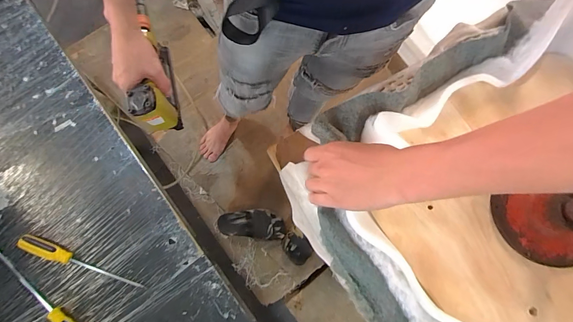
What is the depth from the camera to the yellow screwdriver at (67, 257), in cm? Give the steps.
Opposite edges: (16, 242), (144, 286)
Physical span across the line of sight ≈ 29.3 cm
Span in the image = √((144 - 16)² + (286 - 242)²) = 135 px
Focal length ≈ 310 px
Depth = focal length × physical span / span in the image = 310 × 29.3 / 135 = 67.3 cm
